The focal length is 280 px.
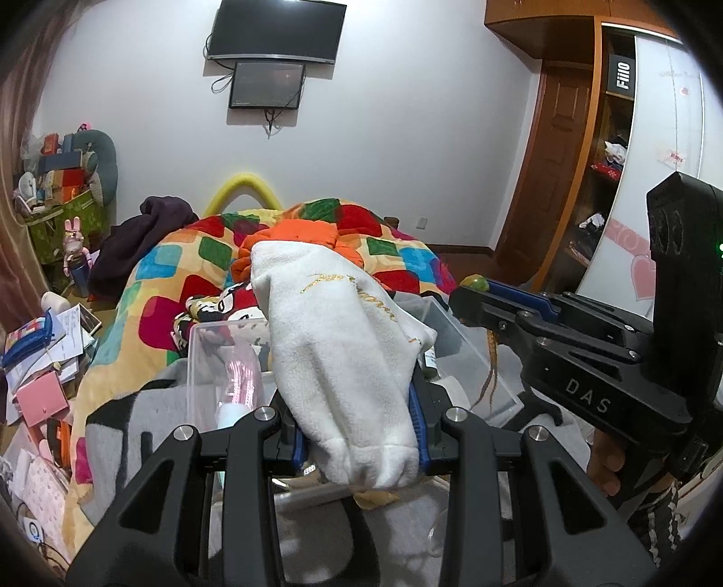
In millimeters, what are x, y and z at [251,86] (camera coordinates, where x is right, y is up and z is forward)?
(-596, 1104, 1097)

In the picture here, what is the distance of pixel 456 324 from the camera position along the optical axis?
10.98 inches

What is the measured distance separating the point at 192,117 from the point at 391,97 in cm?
122.0

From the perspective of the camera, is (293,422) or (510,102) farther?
(510,102)

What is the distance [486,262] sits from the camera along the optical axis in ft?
7.76

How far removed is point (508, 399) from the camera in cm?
21.0

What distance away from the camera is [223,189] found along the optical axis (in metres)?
1.43

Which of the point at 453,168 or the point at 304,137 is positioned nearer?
the point at 304,137

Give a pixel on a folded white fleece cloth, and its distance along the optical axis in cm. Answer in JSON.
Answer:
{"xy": [343, 356], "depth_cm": 7.6}

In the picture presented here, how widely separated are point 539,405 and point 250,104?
167.9 cm

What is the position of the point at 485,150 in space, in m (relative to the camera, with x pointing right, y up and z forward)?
(0.987, 1.138, 1.866)

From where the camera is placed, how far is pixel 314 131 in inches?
56.99

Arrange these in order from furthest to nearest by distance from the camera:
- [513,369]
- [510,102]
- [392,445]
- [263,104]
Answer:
[510,102], [263,104], [513,369], [392,445]

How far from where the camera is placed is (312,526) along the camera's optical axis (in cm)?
15.5

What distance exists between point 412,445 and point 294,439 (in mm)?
34

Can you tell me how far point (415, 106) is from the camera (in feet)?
5.00

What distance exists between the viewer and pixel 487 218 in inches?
90.92

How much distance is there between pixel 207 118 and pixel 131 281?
1166mm
